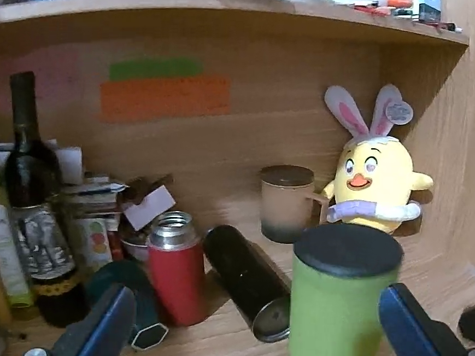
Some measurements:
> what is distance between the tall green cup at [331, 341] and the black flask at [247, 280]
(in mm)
197 millimetres.
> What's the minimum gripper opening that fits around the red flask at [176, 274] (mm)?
61 millimetres.
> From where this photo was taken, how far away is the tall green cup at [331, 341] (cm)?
17.8 centimetres.
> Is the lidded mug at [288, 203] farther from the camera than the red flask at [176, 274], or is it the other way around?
The lidded mug.
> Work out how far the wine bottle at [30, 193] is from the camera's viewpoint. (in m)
0.285 metres.
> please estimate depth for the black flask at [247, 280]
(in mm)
368 millimetres.
